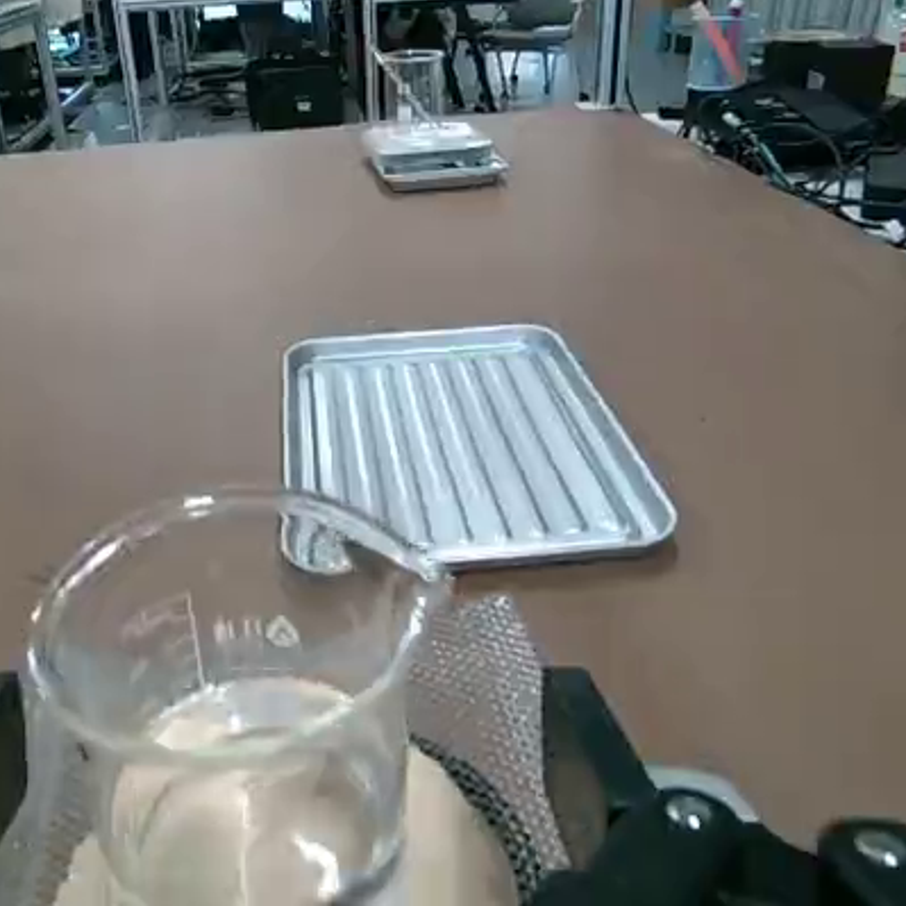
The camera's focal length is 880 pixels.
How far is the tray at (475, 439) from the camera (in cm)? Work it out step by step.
Real size ≈ 19.9 cm
Edge pixels: (283, 460), (628, 437)
Apparent size = √((628 - 283)² + (460 - 437)²) = 346 px
Depth = focal length × real size / apparent size = 880 × 19.9 / 346 = 50.6 cm
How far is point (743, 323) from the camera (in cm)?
66.0
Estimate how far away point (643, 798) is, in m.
0.100
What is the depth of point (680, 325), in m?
0.662
